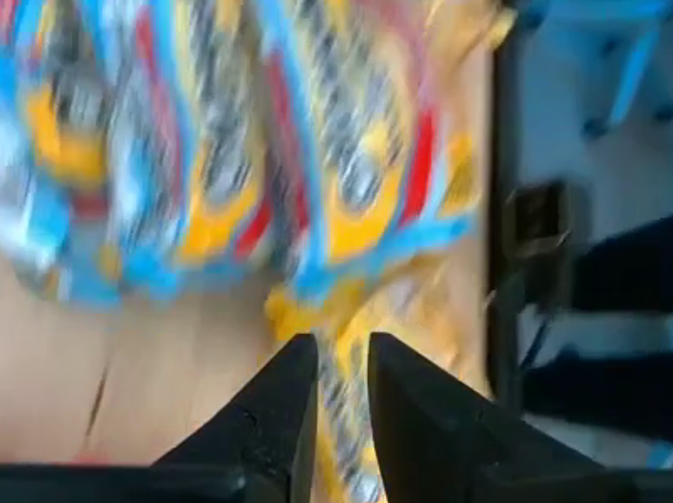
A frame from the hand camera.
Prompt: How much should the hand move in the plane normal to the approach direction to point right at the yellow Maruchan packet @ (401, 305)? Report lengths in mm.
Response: 49 millimeters right, 67 millimeters down

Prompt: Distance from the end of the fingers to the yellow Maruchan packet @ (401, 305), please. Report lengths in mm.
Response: 187 millimeters

